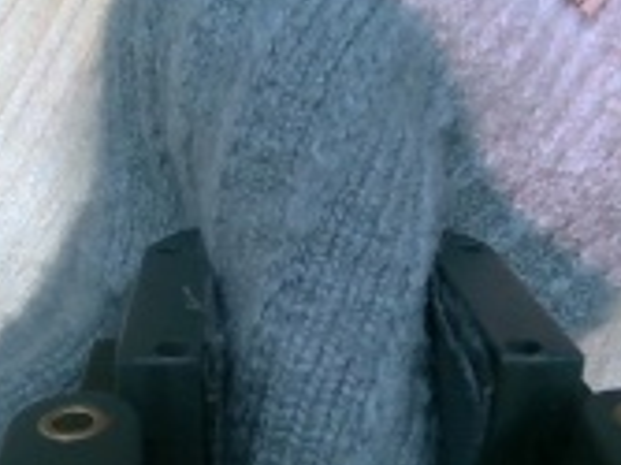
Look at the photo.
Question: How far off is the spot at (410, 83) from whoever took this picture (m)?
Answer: 0.104 m

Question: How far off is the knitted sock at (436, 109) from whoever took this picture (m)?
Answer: 0.107 m

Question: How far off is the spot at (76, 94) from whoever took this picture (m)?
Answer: 0.133 m

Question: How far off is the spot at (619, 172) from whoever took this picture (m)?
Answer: 0.113 m

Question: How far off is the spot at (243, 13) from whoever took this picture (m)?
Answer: 0.104 m

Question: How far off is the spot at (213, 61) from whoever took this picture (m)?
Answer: 0.102 m

